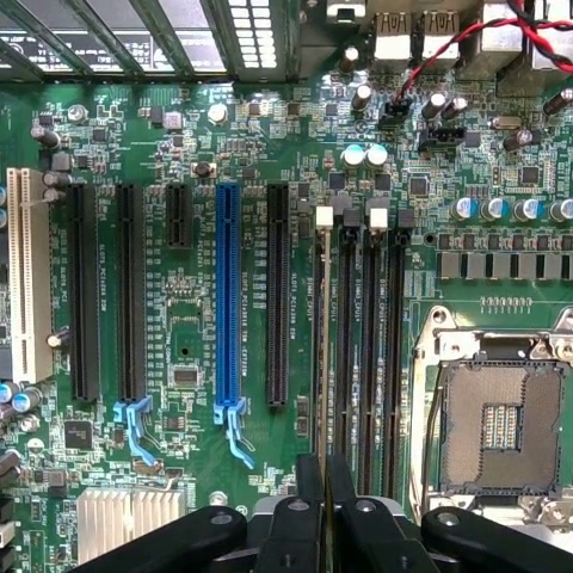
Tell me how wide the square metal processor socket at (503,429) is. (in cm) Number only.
4.9
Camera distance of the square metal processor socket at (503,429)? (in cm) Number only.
20.1
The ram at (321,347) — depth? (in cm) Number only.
19.9
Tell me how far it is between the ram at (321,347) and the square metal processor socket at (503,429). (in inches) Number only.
3.4
